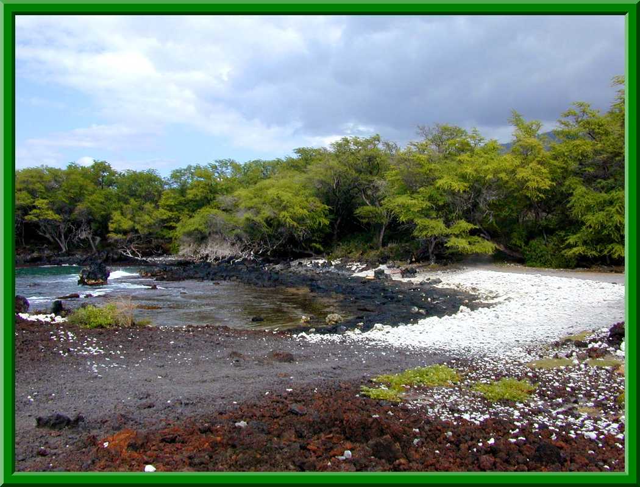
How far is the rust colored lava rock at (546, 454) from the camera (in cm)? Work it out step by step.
Opposite edges: (533, 457), (562, 457)
Actual span ~ 29.3 cm
Span in pixels = 562 - 533 = 29 px
Focal length ~ 440 px
Distance = focal length * actual span / span in pixels = 440 * 29.3 / 29 = 444.6 cm
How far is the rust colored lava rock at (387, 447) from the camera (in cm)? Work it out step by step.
Opposite edges: (369, 448), (401, 448)
Actual span ~ 31.8 cm
Span in pixels = 401 - 369 = 32 px
Distance = focal length * actual span / span in pixels = 440 * 31.8 / 32 = 437.2 cm
